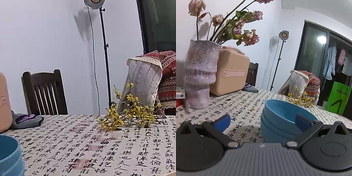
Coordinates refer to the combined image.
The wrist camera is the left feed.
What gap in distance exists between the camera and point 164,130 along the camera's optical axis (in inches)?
23.98

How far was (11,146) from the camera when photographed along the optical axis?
0.291 m

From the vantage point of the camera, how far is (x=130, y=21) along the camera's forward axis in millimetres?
2083

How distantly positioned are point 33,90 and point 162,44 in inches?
64.71

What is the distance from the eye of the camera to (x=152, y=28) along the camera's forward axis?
2.133 metres

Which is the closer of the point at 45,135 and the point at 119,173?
the point at 119,173

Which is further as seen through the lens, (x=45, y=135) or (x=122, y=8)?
(x=122, y=8)

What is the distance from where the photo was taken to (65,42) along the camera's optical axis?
68.26 inches

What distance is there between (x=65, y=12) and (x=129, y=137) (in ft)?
5.003

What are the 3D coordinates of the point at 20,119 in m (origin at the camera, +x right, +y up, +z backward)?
(-0.296, -0.132, -0.815)

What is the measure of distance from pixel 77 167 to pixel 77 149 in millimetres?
106

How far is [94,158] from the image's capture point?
1.441 ft

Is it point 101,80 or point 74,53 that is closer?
point 74,53

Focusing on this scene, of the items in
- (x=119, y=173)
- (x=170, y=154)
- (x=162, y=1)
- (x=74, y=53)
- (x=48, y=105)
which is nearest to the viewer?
(x=119, y=173)

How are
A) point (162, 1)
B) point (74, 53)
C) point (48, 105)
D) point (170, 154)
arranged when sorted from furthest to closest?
point (162, 1) > point (74, 53) > point (48, 105) > point (170, 154)

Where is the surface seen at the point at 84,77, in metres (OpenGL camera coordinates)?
(-0.035, 0.109, -2.077)

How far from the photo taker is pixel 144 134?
0.579 metres

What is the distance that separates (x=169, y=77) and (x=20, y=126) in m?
0.969

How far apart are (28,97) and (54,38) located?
637 mm

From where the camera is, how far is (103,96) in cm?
208.8

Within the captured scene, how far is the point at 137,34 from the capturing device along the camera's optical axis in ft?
6.795

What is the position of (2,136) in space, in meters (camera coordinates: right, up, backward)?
(-0.146, -0.079, -0.305)

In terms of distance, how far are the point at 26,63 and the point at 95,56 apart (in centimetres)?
102.4
